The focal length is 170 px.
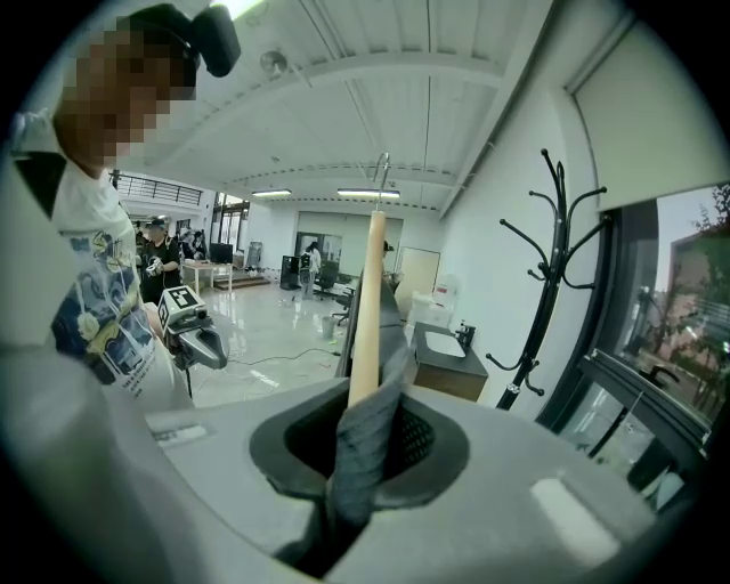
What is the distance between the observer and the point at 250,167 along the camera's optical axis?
2709 mm

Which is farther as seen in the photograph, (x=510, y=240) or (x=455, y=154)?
(x=455, y=154)

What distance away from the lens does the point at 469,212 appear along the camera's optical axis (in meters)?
2.102

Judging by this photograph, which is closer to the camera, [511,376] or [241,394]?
[511,376]

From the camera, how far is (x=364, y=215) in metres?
4.387

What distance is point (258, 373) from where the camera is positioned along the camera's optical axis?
5.009ft

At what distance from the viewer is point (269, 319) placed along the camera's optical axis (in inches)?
109.47

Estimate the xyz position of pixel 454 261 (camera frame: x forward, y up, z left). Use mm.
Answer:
(2574, 464, -1412)

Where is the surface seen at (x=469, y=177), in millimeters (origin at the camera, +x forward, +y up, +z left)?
(2179, 1777, -1609)

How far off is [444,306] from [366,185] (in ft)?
9.362

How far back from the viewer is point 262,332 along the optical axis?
7.662 feet

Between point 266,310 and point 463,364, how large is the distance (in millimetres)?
3354

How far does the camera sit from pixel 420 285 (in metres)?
4.081

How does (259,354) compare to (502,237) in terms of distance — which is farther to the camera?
(259,354)

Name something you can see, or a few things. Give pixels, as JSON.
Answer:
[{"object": "black coat rack", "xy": [549, 273]}, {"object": "hanger", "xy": [367, 308]}]

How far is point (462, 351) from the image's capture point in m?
1.194

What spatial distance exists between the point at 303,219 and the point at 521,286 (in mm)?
5248

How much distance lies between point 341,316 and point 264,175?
369.3 cm
